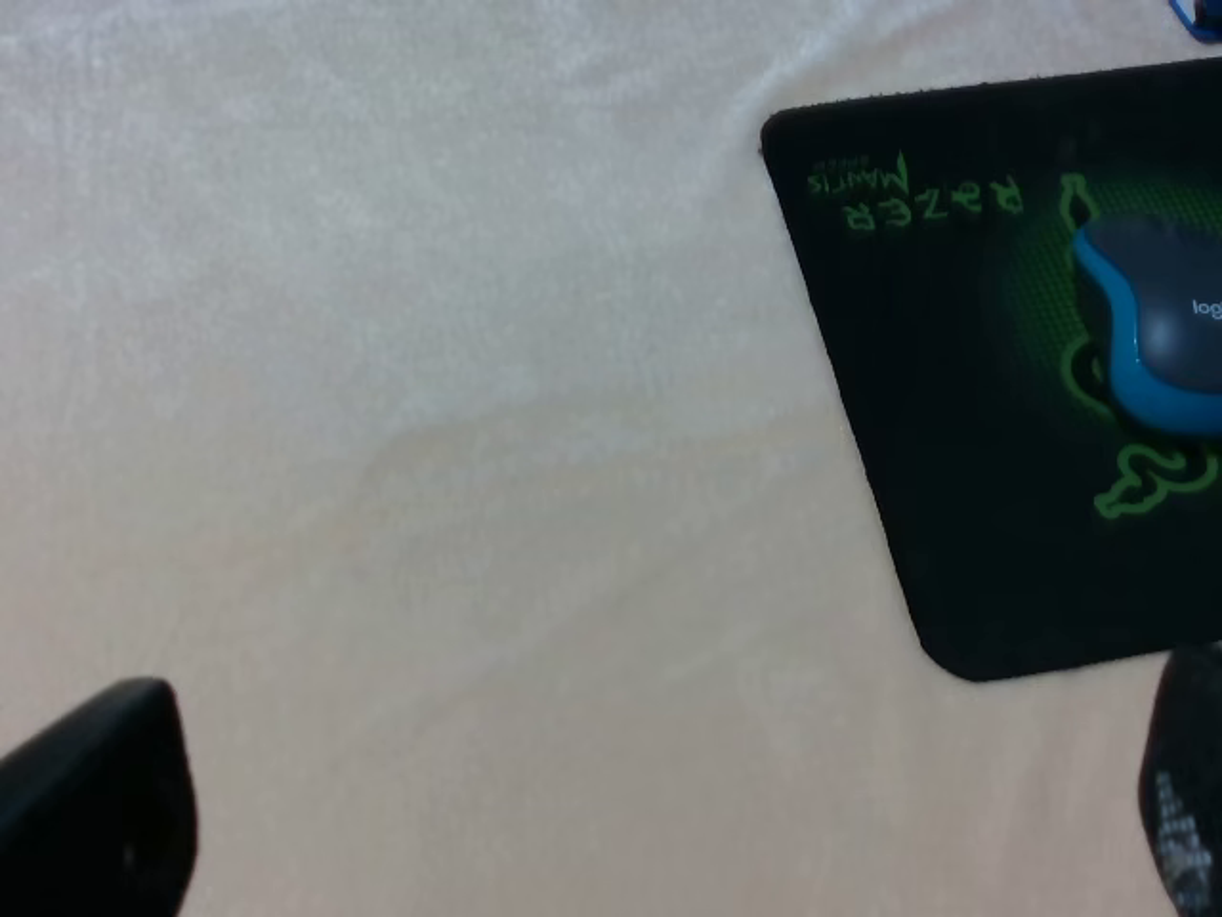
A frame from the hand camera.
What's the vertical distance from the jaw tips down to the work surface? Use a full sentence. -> To bring its tips level with the work surface, the hand must descend 219 mm.
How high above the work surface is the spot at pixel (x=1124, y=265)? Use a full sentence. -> The spot at pixel (x=1124, y=265) is 31 mm above the work surface.
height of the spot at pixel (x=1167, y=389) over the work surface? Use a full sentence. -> Measured up from the work surface, the spot at pixel (x=1167, y=389) is at 27 mm.
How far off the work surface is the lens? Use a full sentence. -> The lens's height over the work surface is 342 mm.
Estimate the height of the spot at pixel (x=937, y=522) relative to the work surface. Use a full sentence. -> The spot at pixel (x=937, y=522) is 0 mm above the work surface.
